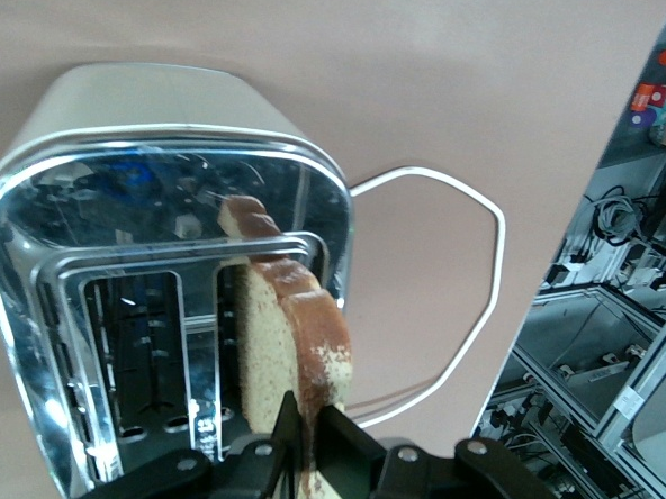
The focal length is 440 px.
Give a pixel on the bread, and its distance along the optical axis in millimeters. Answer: (286, 359), 161 mm
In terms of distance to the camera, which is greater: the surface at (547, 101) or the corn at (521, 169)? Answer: not found
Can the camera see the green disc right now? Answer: no
